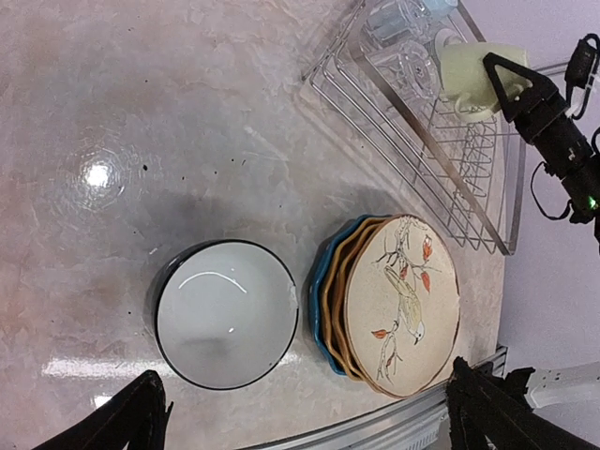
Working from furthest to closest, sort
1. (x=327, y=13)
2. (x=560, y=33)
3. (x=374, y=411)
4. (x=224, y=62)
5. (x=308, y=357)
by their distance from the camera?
(x=560, y=33) > (x=374, y=411) > (x=327, y=13) > (x=308, y=357) > (x=224, y=62)

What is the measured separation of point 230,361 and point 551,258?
2.582ft

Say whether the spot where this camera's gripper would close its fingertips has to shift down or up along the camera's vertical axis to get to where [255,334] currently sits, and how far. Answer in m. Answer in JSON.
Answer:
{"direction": "down", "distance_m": 0.039}

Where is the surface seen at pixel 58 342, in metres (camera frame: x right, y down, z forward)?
(-0.191, 0.093, 0.201)

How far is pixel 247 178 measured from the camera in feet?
1.005

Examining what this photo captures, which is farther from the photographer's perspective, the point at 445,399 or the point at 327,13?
the point at 445,399

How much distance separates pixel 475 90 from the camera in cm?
31.3

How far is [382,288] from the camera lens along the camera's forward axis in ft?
1.097

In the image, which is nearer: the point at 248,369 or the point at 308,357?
the point at 248,369

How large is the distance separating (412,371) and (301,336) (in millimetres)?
135

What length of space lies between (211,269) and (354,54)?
211 mm

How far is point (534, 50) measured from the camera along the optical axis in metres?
0.603

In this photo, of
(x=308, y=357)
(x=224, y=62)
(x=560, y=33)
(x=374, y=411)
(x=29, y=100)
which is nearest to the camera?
(x=29, y=100)

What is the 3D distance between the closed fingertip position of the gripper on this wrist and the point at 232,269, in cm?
17.3

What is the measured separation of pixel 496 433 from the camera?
61 mm

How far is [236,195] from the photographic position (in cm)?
29.9

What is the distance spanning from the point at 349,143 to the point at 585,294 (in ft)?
2.249

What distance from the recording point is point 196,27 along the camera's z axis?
0.275 m

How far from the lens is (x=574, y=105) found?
0.810 feet

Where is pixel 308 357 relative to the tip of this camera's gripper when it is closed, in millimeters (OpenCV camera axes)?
(7, 93, 247)

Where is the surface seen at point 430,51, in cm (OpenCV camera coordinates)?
(15.1, -20.3, 32.9)

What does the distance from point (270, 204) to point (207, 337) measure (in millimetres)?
138

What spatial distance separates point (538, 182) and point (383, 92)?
2.210 ft

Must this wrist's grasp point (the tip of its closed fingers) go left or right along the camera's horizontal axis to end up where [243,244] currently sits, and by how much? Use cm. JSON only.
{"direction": "left", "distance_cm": 4.2}

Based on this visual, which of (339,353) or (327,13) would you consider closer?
(339,353)

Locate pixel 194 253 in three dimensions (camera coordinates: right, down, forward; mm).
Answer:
(-71, 19, 213)

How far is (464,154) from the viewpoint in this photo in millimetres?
529
